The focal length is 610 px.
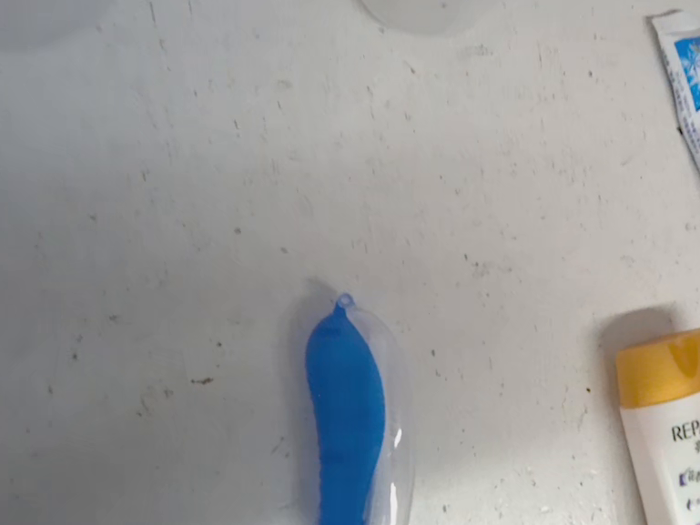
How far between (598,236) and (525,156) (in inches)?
1.50

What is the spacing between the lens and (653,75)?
0.732ft

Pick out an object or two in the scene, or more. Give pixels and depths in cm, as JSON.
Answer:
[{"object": "blue toothbrush", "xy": [348, 511], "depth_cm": 17.1}]

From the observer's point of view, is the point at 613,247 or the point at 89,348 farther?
the point at 613,247

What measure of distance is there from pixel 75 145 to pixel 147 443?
7.2 cm

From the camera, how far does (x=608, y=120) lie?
0.216m

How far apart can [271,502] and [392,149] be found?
10.4 centimetres

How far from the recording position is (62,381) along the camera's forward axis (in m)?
0.174

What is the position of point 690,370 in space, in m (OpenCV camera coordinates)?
(0.114, 0.034, 0.184)

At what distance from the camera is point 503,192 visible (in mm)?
203

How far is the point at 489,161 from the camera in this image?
204 millimetres

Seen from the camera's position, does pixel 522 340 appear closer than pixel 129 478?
No

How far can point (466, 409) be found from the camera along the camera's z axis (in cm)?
19.2

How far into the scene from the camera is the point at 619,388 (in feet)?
0.631

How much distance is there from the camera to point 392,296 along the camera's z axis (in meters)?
0.192

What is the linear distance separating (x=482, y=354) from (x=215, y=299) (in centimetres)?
8.0

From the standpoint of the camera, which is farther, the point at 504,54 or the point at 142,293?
the point at 504,54

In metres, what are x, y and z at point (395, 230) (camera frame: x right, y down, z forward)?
(0.016, -0.009, 0.195)
